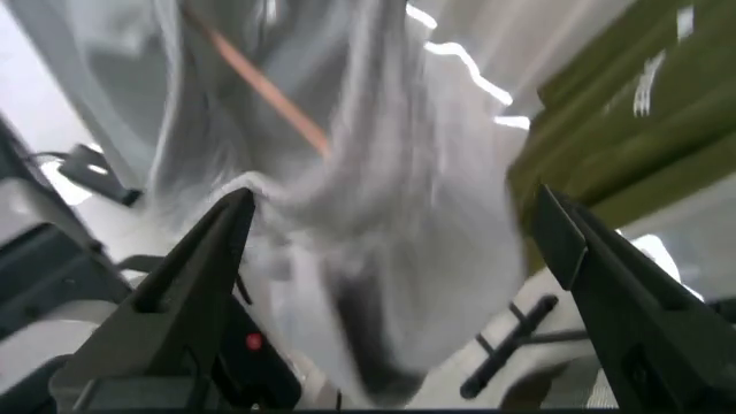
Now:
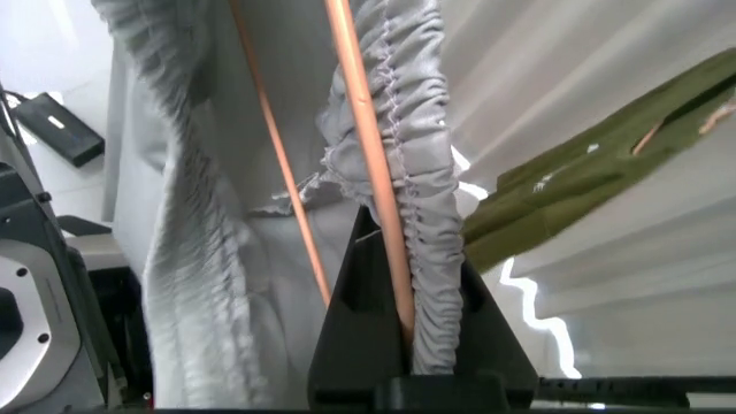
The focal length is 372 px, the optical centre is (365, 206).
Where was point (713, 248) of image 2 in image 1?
out of view
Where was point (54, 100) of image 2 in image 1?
[92, 150]
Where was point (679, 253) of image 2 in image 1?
out of view
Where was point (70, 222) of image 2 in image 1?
[136, 261]
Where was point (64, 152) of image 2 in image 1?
[111, 194]
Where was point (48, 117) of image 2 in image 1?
[89, 166]
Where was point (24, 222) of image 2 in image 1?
[86, 279]
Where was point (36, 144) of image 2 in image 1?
[86, 195]
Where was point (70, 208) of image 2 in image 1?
[134, 249]
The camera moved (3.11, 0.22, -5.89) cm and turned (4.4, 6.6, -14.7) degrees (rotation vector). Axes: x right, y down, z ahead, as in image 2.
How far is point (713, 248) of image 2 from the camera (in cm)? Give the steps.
Match in image 1: out of view, so can't triangulate
Depth ~ 91.9 cm
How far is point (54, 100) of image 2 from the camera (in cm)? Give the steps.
Match in image 1: (92, 150)
Lens distortion: small
With the camera's turn undone = (92, 150) rotated by (-4.4, -6.6, 14.7) degrees = (48, 97)
Disparity in x = 48 - 54 = -6 px, too small to triangulate
Depth ~ 100.2 cm
